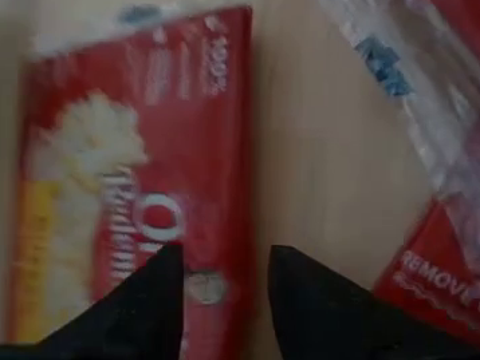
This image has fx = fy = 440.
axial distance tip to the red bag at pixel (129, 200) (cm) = 4.0
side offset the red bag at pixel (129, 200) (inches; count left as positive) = 1.2
